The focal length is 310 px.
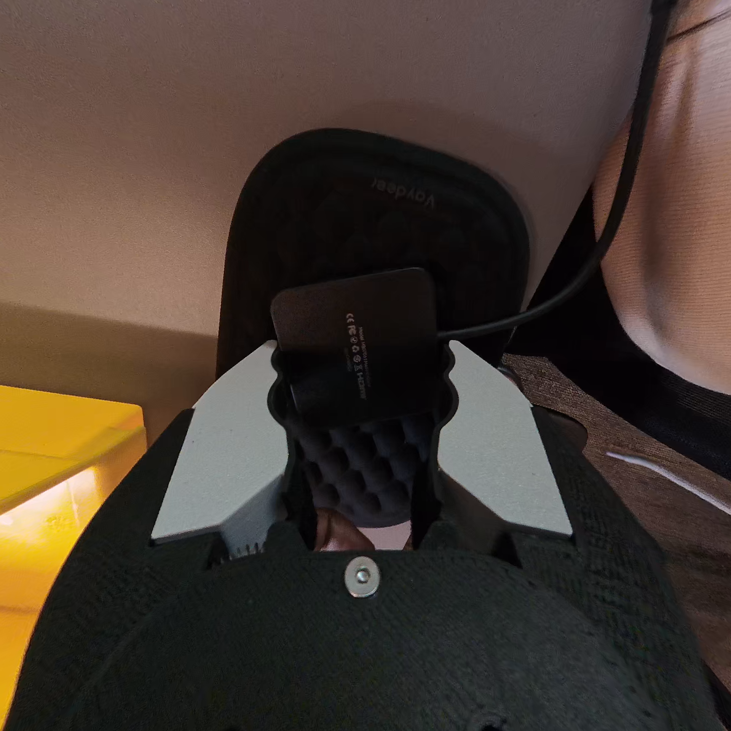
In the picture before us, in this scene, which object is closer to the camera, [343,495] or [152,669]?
[152,669]

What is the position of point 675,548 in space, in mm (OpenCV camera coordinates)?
(1228, 724, 1214)

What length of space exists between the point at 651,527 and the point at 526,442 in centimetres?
164.5

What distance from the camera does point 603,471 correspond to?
3.564ft

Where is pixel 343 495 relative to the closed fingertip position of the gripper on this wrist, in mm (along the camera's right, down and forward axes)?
(-11, 77, 16)

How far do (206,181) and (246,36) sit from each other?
51 millimetres

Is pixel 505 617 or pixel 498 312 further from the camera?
pixel 498 312

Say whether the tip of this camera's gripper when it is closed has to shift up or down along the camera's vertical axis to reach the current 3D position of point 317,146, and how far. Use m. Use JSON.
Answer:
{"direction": "up", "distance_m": 0.069}

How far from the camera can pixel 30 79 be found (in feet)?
0.372

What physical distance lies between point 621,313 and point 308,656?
22.2cm

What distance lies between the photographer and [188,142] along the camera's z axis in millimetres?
121

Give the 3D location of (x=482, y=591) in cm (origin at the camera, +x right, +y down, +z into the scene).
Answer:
(1.8, 3.5, 4.7)

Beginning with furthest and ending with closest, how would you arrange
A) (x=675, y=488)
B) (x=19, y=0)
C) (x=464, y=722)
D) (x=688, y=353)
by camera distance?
(x=675, y=488), (x=688, y=353), (x=19, y=0), (x=464, y=722)

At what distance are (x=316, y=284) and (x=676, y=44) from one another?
0.159 m

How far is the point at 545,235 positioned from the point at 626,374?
18.4 centimetres

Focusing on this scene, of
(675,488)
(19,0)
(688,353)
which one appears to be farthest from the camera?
(675,488)

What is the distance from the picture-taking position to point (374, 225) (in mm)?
114

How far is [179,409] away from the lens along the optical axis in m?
0.163

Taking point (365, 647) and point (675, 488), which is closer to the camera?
point (365, 647)

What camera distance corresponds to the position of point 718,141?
0.367ft

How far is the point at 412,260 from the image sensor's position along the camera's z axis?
4.68 inches

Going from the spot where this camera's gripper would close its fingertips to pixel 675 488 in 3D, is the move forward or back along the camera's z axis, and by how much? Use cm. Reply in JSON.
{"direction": "forward", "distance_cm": 96.9}

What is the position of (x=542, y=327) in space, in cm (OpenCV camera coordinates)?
(14.0, -3.0, 24.3)

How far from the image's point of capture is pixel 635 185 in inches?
5.31

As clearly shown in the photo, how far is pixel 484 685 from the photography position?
1.54 inches

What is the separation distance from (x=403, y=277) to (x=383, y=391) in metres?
0.045

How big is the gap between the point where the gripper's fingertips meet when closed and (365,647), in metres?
0.112
